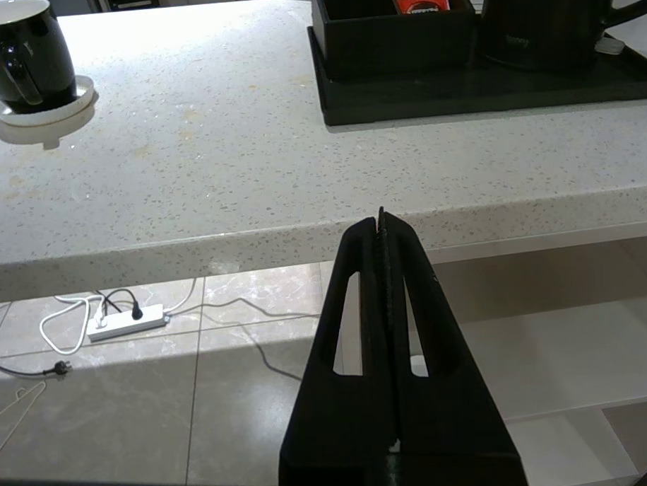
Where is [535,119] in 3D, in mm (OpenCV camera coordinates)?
(196, -115, 420)

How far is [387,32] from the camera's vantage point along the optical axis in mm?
472

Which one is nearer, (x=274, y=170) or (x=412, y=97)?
(x=274, y=170)

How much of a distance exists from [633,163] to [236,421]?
42.21 inches

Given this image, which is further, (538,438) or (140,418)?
(140,418)

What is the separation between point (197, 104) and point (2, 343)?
1.294 meters

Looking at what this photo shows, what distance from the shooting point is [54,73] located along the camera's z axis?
1.502 feet

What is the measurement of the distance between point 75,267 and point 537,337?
0.666 metres

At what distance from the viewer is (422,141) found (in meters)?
0.403

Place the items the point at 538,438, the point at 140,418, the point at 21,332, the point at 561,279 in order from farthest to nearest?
the point at 21,332, the point at 140,418, the point at 538,438, the point at 561,279

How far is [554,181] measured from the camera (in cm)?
35.1

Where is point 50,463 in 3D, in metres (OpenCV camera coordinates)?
(-0.670, 0.541, 1.133)

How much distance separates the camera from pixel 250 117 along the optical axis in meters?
0.450

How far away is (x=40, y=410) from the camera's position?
1228mm

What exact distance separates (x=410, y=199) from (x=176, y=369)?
1.122 metres

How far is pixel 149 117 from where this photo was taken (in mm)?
462

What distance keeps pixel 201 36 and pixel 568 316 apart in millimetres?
703

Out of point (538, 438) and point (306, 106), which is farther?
point (538, 438)

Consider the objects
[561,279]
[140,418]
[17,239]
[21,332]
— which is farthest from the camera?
[21,332]

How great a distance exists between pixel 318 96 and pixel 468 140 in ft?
0.537

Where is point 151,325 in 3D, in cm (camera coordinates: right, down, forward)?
(-52.1, 24.8, 139.7)

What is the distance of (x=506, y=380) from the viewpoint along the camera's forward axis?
68.0 centimetres

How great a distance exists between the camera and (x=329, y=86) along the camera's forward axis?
47.9cm
